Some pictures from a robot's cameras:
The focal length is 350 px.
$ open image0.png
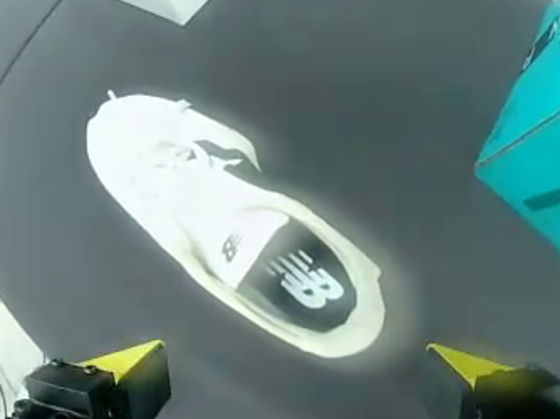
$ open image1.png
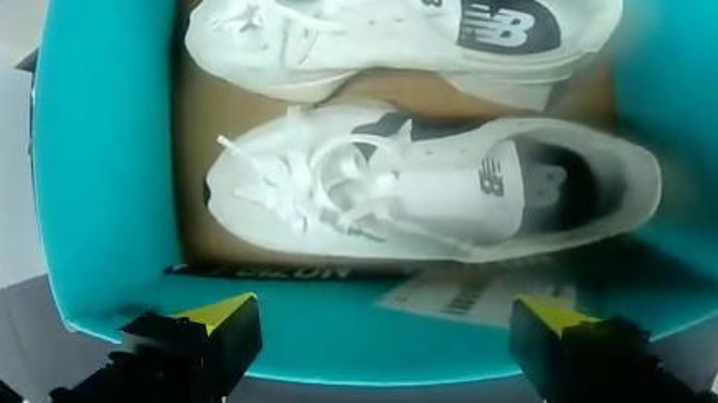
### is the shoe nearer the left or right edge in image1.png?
Right

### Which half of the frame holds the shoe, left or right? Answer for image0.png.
Left

